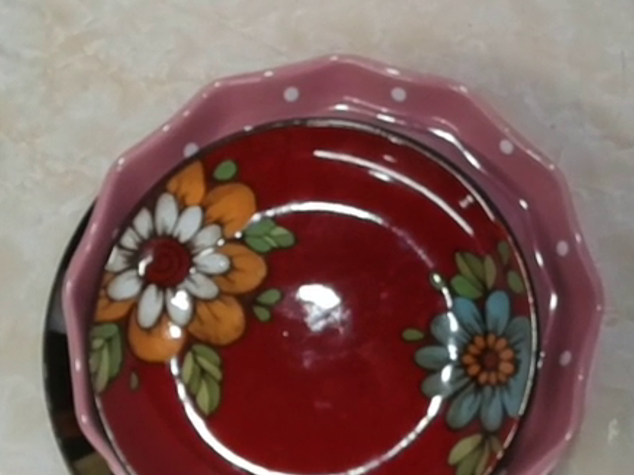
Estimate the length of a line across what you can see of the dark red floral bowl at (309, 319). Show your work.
Physical size ≈ 19.1 cm
Opposite edges: (73, 258), (582, 385)
Size in the image = √((582 − 73)² + (385 − 258)²) = 525 px
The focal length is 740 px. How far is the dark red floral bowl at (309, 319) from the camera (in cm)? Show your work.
Depth = focal length × physical size / size in the image = 740 × 19.1 / 525 = 26.9 cm
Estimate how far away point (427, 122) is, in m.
0.290
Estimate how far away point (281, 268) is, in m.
0.271
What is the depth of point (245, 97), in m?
0.291
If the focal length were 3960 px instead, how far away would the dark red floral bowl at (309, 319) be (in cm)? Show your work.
Depth = focal length × physical size / size in the image = 3960 × 19.1 / 525 = 144.1 cm
